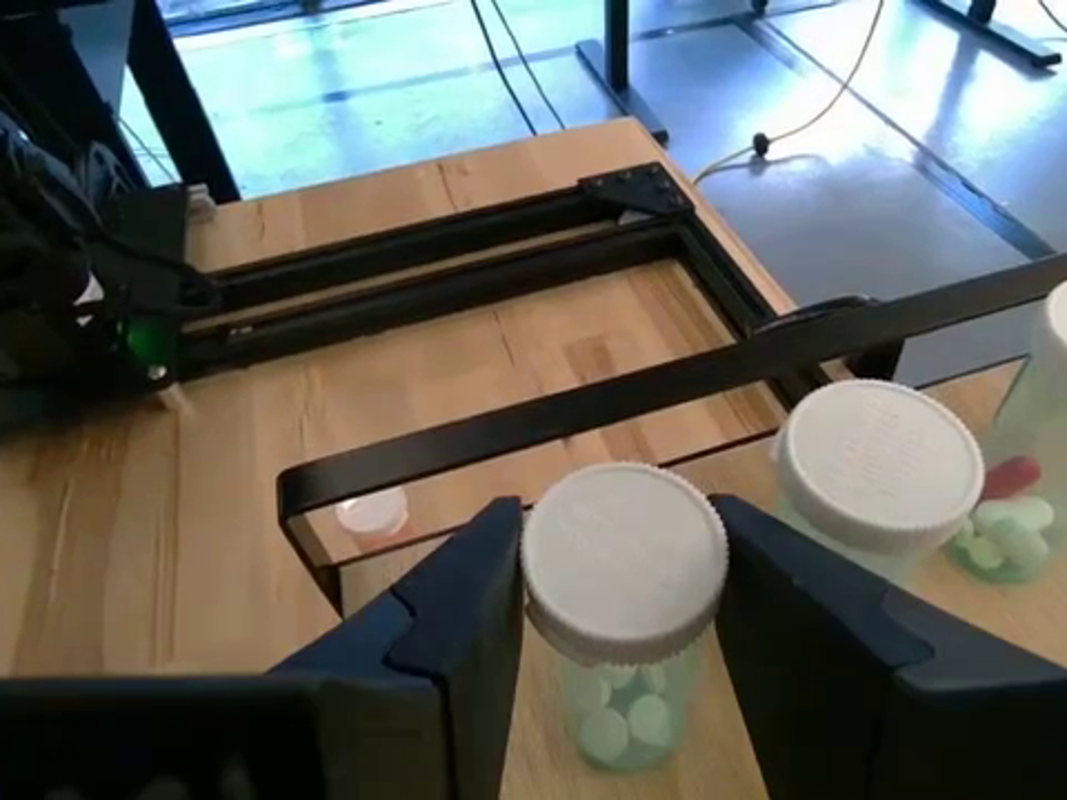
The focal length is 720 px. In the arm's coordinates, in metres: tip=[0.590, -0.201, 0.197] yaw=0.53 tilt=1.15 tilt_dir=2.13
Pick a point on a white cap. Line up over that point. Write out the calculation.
White cap: pixel (623, 534)
Where the gripper would land: (627, 522)
Offset right in the image ≈ -0.001 m
Offset up in the image ≈ -0.010 m
Image right, in the arm's axes = (cos(yaw), sin(yaw)) = (cos(0.53), sin(0.53)) = (0.863, 0.506)
Image up, in the arm's axes = (-sin(yaw), cos(yaw)) = (-0.506, 0.863)
Move = offset right × image right + offset up × image up = -0.001 × (0.863, 0.506) + (-0.010) × (-0.506, 0.863) = (0.004, -0.009) m
New position = tip + move = (0.590, -0.201) + (0.004, -0.009) = (0.594, -0.210) m
Distance to move = √(0.004² + (-0.009)²) = 0.010 m
Lined up to begin with (within 0.02 m)? 0.010 < 0.02, so yes
